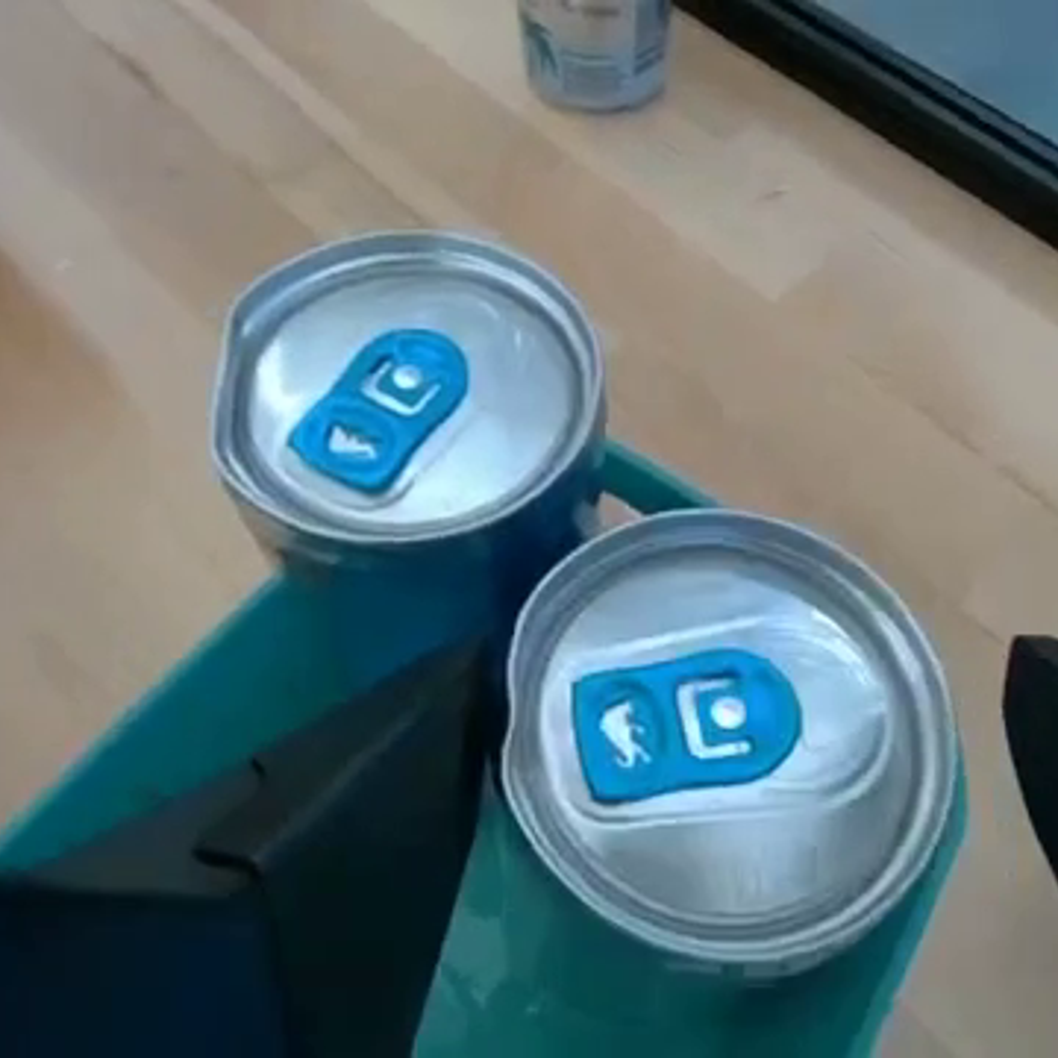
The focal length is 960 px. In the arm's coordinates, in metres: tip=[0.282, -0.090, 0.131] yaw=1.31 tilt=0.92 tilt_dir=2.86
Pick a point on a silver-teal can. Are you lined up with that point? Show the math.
Silver-teal can: pixel (733, 739)
Spot straight below the gripper: (765, 686)
Gap right in the image ~ -0.004 m
Gap up in the image ~ -0.006 m
Image right, in the arm's axes = (cos(yaw), sin(yaw)) = (cos(1.31), sin(1.31)) = (0.258, 0.966)
Image up, in the arm's axes = (-sin(yaw), cos(yaw)) = (-0.966, 0.258)
Move = gap right * image right + gap up * image up = -0.004 * (0.258, 0.966) + (-0.006) * (-0.966, 0.258) = (0.005, -0.005) m
Target = tip + move = (0.282, -0.090) + (0.005, -0.005) = (0.287, -0.095) m
Distance to move = sqrt(0.005**2 + (-0.005)**2) = 0.007 m
Lined up (within 0.02 m)? 0.007 < 0.02, so yes
